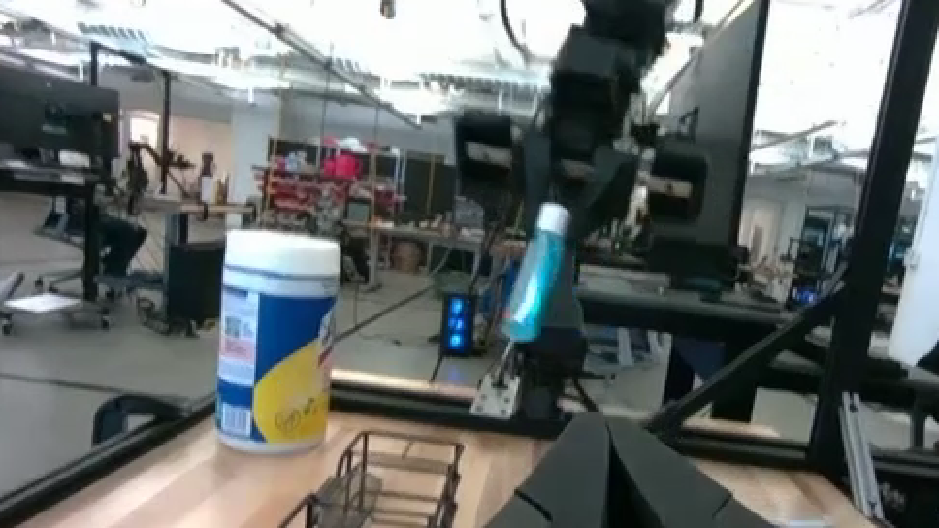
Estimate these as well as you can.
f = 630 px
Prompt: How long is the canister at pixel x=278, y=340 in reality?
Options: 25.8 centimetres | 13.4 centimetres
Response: 13.4 centimetres

